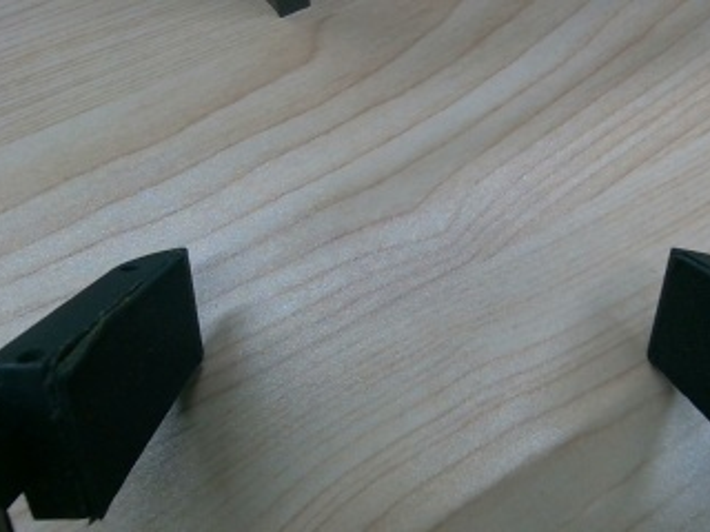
**I'm trying to figure out if the spot at 1,340 or the spot at 653,338 is closer to the camera. Which?**
The spot at 653,338, I think.

**Tell me the distance between the camera and the spot at 440,284.**
135 mm.

**depth from camera for the spot at 187,123**
It's roughly 161 mm from the lens.

**Is the spot at 234,224 at less than 100 mm from the camera? Return a boolean.**
false

**How far is the spot at 229,346 from where the picture was taken?**
Roughly 131 mm.

**Give the depth of the spot at 269,229 relative to the camera.**
The camera is 144 mm from the spot at 269,229.

